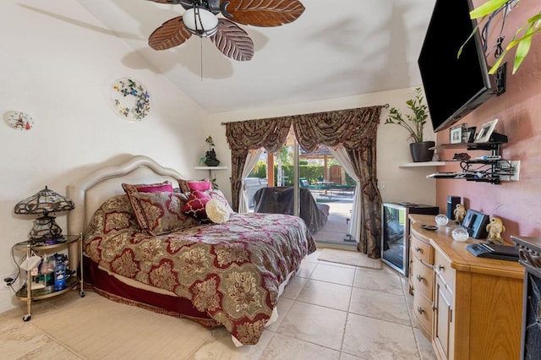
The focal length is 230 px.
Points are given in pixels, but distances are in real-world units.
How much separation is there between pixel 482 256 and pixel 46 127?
3.77 metres

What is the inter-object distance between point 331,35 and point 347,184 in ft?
7.30

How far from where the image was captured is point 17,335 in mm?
1803

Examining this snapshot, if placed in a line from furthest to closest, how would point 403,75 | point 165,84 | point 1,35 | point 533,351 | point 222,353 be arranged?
point 165,84, point 403,75, point 1,35, point 222,353, point 533,351

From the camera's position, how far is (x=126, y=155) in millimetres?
3203

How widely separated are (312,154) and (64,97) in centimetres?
338

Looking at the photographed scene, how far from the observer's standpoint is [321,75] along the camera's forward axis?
3307mm

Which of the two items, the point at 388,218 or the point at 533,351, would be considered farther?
the point at 388,218

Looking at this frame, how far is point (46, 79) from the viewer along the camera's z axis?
7.92 ft

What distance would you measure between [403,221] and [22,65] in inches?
175

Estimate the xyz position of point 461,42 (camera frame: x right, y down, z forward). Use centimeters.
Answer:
(121, -87, 147)

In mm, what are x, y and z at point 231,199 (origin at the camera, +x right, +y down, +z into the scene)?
(-767, 388, 4547)

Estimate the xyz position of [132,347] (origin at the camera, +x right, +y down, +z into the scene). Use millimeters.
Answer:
(-1000, 1214, 1686)

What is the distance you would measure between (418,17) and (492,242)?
7.25ft

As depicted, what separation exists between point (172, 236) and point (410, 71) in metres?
3.50

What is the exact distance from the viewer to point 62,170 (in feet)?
8.30

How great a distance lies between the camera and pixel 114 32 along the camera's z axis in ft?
9.86

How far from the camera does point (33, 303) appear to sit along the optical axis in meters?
2.25

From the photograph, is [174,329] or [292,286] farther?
[292,286]

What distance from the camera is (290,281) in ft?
8.99

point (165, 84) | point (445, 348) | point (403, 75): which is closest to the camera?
point (445, 348)

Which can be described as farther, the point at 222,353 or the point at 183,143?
the point at 183,143

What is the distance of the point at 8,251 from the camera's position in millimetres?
2154
